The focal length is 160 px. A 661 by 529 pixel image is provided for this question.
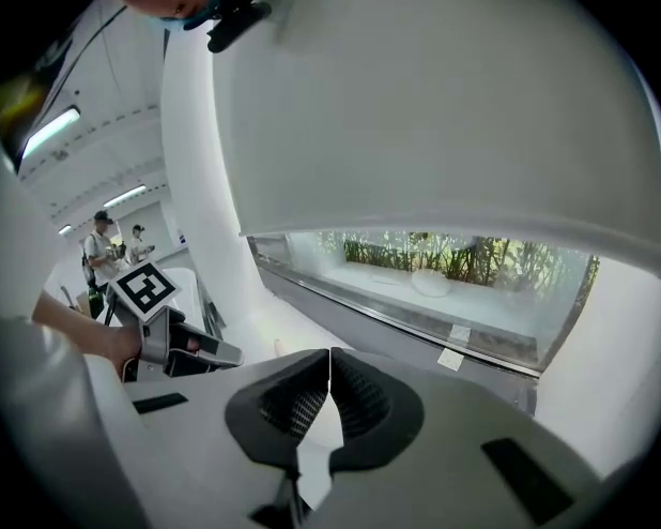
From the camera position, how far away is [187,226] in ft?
1.396

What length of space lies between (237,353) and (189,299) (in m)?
0.606

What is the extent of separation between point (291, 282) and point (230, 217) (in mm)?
335

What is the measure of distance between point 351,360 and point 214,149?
68.3 centimetres

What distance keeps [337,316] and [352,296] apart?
90 millimetres

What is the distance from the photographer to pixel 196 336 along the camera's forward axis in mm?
151

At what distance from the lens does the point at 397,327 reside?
0.333 m

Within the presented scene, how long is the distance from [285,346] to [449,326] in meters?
0.409

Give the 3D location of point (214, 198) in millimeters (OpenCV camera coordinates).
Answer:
(-391, -225, 457)

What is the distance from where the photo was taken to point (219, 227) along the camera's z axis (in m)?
0.490

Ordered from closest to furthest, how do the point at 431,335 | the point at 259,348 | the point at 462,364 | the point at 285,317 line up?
1. the point at 462,364
2. the point at 431,335
3. the point at 259,348
4. the point at 285,317

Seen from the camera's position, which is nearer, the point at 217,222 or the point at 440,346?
the point at 440,346

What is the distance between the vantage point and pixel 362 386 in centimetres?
6.7

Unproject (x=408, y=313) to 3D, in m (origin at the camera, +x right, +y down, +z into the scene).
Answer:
(0.189, 0.118, 0.363)

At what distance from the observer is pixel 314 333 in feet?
1.400

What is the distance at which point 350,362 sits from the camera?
82 mm

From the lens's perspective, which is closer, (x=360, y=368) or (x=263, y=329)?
(x=360, y=368)

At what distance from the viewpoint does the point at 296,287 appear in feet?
1.944

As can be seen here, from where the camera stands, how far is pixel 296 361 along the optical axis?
0.079 metres

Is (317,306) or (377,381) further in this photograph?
(317,306)

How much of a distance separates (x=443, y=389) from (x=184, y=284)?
0.956m

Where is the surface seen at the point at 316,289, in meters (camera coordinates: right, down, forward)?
(-0.050, 0.087, 0.549)

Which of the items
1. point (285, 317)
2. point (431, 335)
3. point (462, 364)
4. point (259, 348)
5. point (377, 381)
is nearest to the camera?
point (377, 381)
